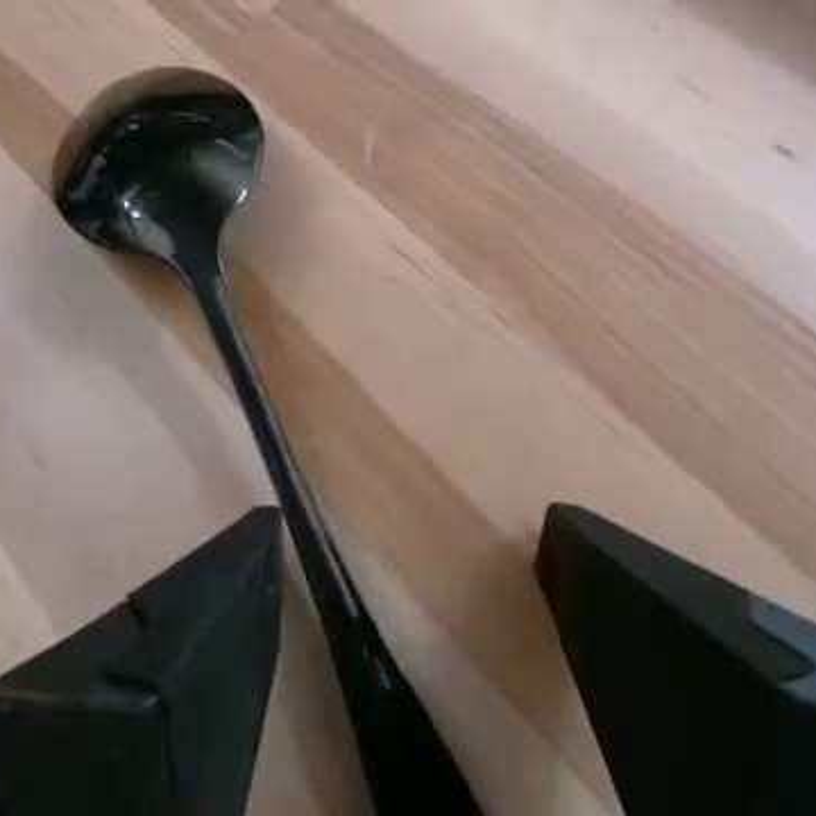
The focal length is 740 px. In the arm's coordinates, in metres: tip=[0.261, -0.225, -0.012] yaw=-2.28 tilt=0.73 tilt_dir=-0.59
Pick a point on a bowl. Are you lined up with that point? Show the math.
Bowl: pixel (159, 141)
Spot straight below the gripper: (427, 532)
Offset right in the image: about -0.041 m
Offset up in the image: about 0.062 m
Image right, in the arm's axes = (cos(yaw), sin(yaw)) = (cos(-2.28), sin(-2.28)) = (-0.651, -0.759)
Image up, in the arm's axes = (-sin(yaw), cos(yaw)) = (0.759, -0.651)
Move = offset right * image right + offset up * image up = -0.041 * (-0.651, -0.759) + 0.062 * (0.759, -0.651) = (0.074, -0.009) m
New position = tip + move = (0.261, -0.225) + (0.074, -0.009) = (0.335, -0.234) m
Distance to move = sqrt(0.074^2 + (-0.009)^2) = 0.075 m
Lined up (within 0.02 m)? 0.075 >= 0.02, so no
